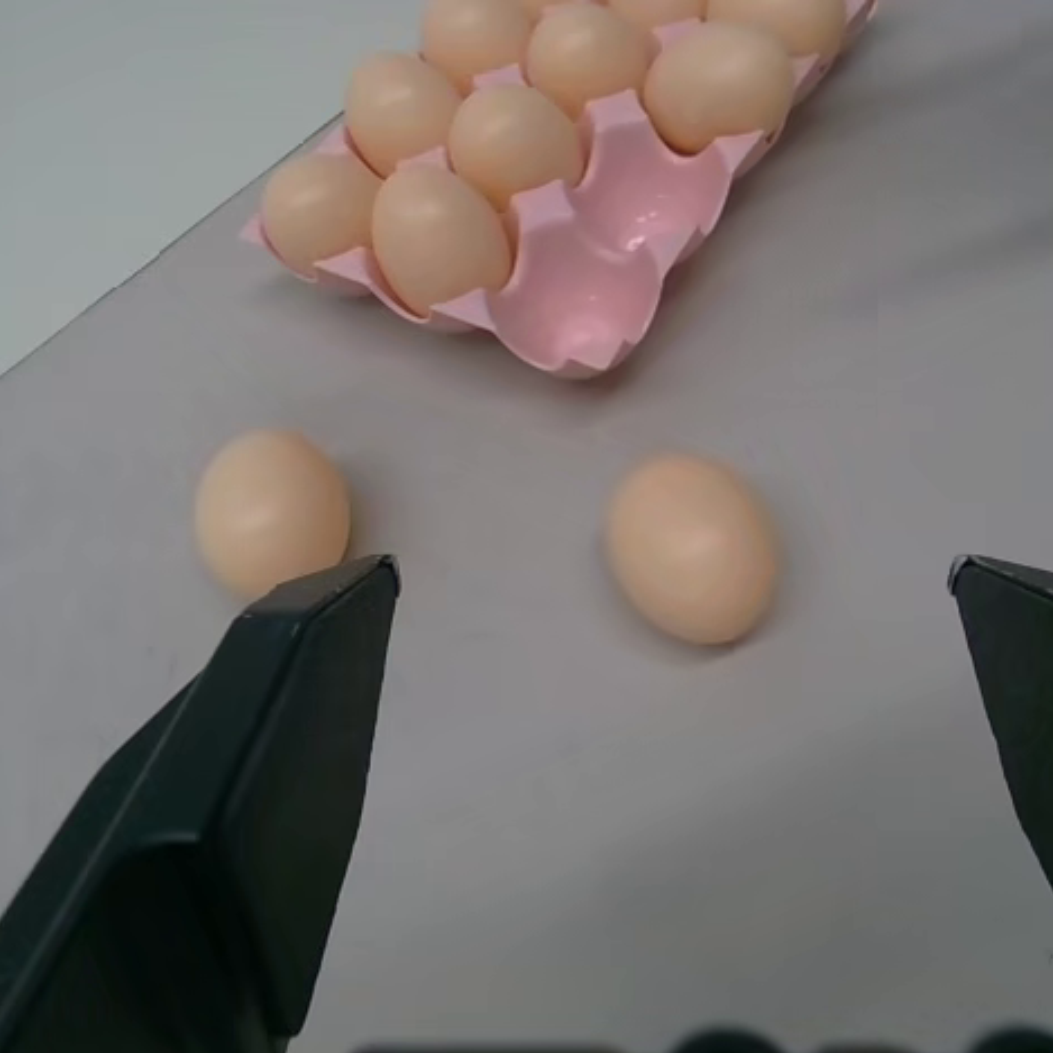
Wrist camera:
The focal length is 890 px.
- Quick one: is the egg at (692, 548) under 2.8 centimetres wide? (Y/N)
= N
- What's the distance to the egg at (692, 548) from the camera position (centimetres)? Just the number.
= 20.1
